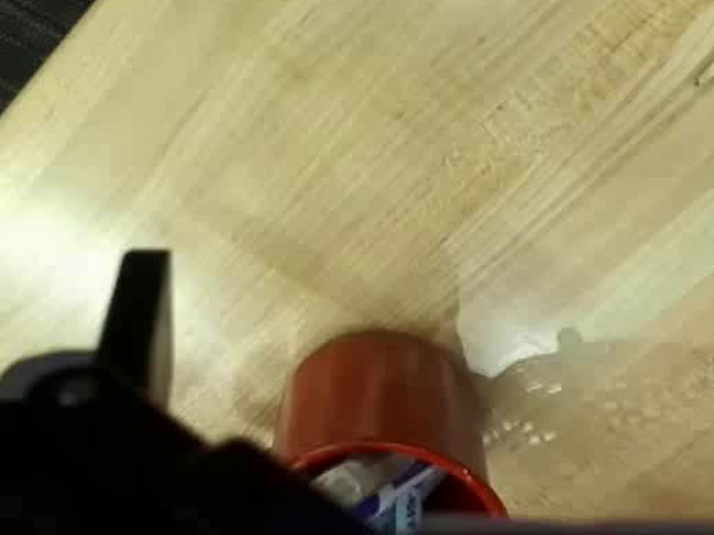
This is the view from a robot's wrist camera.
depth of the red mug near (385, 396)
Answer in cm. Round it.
37 cm
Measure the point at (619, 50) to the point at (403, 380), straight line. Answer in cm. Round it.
14 cm
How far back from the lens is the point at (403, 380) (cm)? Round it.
38 cm
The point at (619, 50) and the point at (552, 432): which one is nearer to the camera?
The point at (619, 50)
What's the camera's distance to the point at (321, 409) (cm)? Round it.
37 cm
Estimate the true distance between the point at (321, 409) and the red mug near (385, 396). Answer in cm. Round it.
2 cm
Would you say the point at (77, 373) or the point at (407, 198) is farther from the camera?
The point at (407, 198)
